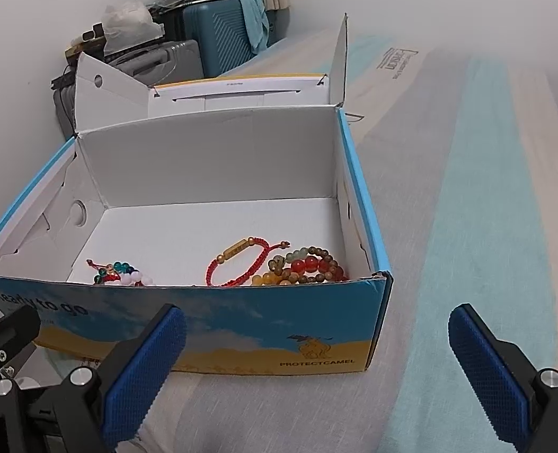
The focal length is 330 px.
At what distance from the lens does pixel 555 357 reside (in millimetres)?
188

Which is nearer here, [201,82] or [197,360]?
[197,360]

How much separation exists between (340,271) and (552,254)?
24.9cm

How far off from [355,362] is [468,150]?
42.4 cm

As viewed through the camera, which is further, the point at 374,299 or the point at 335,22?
the point at 335,22

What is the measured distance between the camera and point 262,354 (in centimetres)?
20.8

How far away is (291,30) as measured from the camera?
122.4 cm

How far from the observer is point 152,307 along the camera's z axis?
17.2 centimetres

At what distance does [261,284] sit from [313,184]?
143mm

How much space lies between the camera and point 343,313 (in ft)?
0.556

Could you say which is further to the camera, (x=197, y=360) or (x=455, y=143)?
(x=455, y=143)

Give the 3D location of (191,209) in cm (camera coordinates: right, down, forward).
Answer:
(-10.9, -2.0, 39.6)

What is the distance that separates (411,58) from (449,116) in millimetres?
435

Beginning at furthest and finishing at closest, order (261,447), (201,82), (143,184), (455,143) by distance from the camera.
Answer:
(201,82) > (455,143) > (143,184) > (261,447)

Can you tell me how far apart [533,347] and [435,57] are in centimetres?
99.7

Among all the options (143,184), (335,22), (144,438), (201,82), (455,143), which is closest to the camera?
(144,438)

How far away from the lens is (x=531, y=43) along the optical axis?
2.484ft

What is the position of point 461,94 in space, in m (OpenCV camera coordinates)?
(0.448, -0.331, 0.672)

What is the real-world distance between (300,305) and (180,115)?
26.2 cm

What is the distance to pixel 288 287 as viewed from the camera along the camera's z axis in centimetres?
15.4

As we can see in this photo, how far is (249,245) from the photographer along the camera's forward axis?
33.7cm

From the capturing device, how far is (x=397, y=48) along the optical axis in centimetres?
94.6

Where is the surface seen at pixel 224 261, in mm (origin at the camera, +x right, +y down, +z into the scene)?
(-55, 35, 324)
